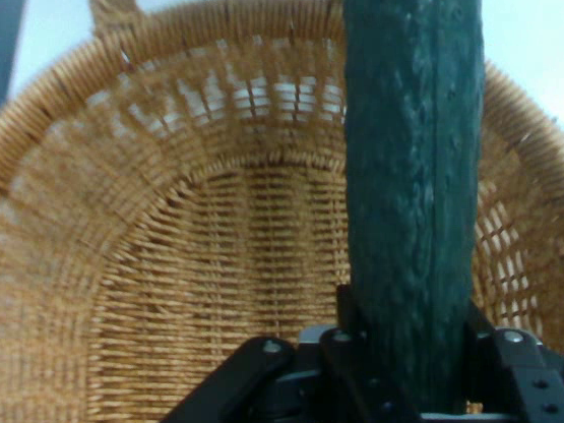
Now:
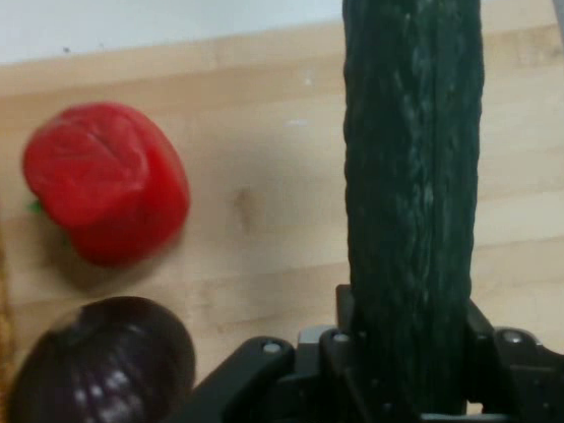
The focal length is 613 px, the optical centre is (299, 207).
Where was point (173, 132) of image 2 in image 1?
out of view
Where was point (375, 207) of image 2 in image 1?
moved
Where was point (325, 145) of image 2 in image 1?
out of view
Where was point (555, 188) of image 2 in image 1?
out of view
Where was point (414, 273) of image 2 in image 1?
moved
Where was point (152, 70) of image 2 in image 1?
out of view
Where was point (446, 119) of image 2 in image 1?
moved
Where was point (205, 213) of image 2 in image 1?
out of view
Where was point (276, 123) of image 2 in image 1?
out of view
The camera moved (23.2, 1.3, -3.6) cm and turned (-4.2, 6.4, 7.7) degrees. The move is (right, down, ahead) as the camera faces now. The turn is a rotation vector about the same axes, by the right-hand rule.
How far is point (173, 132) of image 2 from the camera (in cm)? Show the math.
Match in image 1: out of view, so can't triangulate
Depth by eye: about 33.5 cm
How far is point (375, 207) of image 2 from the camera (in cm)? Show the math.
Match in image 1: it moved, so can't triangulate
Depth by eye: about 13.8 cm
